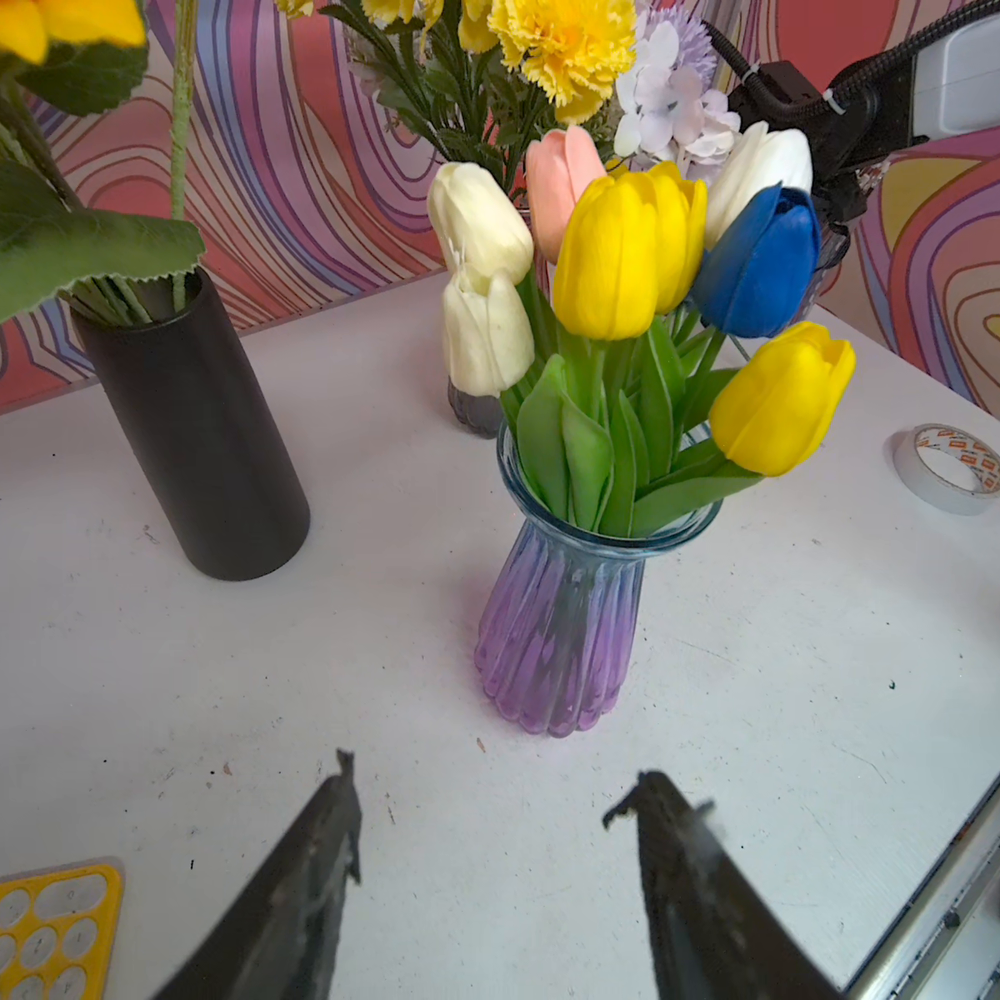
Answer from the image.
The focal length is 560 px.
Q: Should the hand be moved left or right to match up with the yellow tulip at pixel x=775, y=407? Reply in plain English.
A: Should be right.
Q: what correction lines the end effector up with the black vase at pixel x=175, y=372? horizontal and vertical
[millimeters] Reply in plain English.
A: Needs 174 mm to the left and 4 mm up to point at the black vase at pixel x=175, y=372.
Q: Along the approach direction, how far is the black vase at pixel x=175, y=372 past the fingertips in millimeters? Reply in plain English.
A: Approx. 239 mm.
